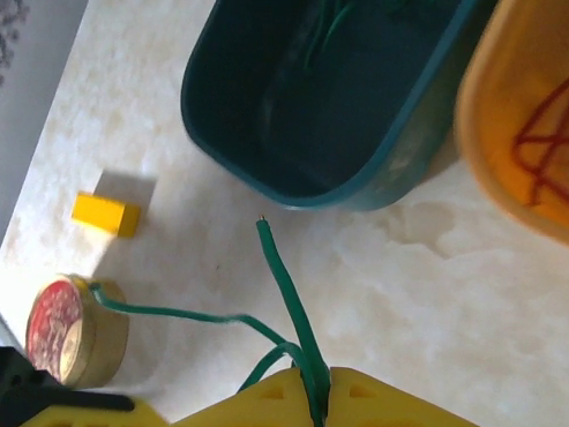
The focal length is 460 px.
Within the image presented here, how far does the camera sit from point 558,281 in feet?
0.640

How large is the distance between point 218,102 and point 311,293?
0.137 m

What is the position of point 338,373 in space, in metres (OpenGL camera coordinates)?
(0.011, -0.031, -0.087)

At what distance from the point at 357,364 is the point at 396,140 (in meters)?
0.131

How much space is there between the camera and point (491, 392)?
20.3 cm

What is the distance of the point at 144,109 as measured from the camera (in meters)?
0.439

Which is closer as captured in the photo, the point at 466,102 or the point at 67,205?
the point at 466,102

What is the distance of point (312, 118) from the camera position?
0.302m

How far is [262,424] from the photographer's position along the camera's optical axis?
0.070 metres

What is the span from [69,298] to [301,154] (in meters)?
0.232

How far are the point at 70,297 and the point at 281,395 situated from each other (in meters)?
0.349

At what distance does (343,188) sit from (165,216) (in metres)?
0.226

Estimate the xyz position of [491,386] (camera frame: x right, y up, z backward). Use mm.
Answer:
(96, -81, -204)

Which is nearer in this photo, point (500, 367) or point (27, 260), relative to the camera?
point (500, 367)

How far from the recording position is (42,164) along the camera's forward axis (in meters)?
0.561

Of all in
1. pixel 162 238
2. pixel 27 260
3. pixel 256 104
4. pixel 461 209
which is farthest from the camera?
pixel 27 260

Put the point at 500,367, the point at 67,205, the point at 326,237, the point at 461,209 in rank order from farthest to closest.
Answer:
the point at 67,205, the point at 326,237, the point at 461,209, the point at 500,367

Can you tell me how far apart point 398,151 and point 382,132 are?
72mm

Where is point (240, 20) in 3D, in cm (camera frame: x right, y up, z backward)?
(-2.8, 12.3, -29.2)

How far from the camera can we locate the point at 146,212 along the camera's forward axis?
404mm

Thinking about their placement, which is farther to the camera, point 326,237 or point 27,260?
point 27,260

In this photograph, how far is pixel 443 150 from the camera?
0.790ft

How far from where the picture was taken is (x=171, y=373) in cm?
34.3
